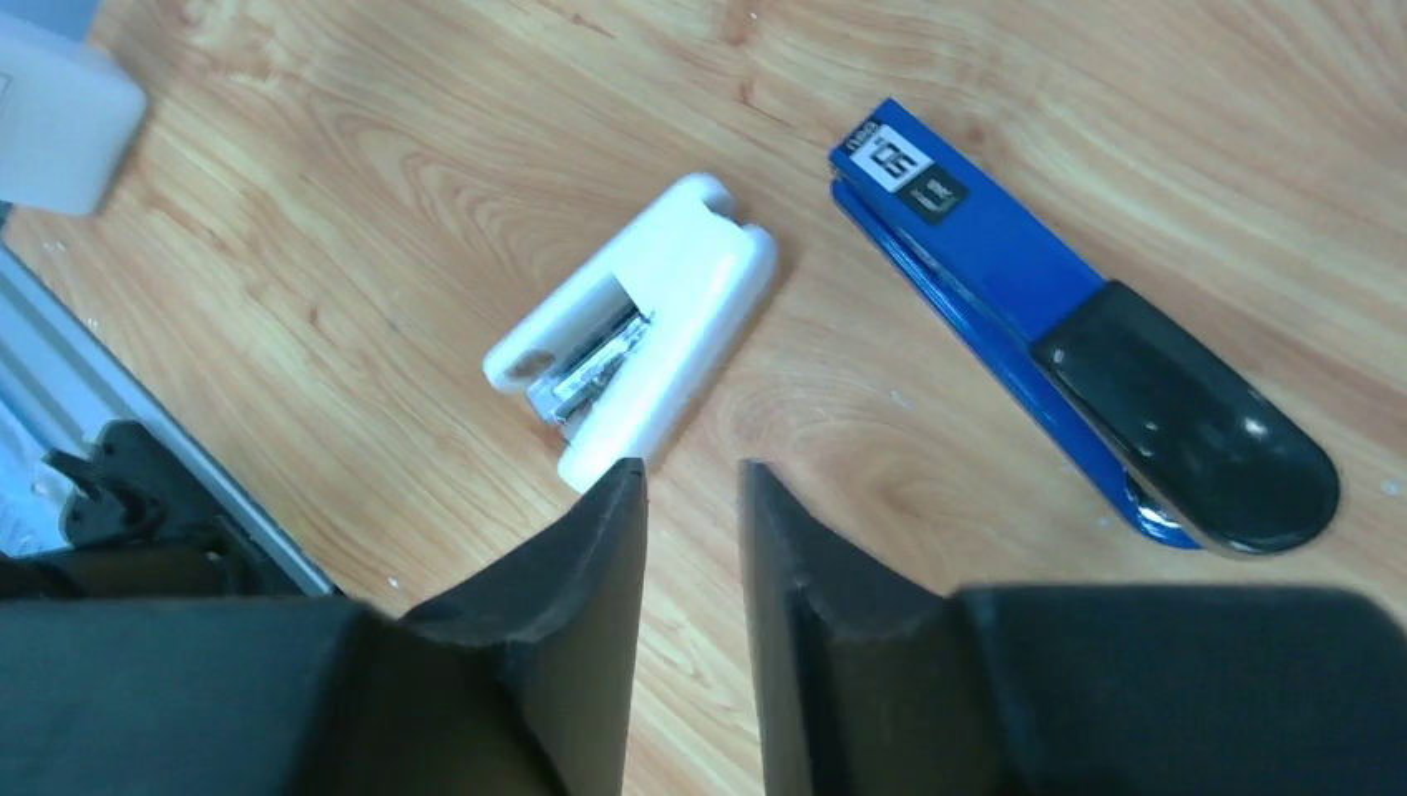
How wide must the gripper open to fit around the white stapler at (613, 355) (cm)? 5.6 cm.
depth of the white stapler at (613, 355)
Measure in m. 0.239 m.
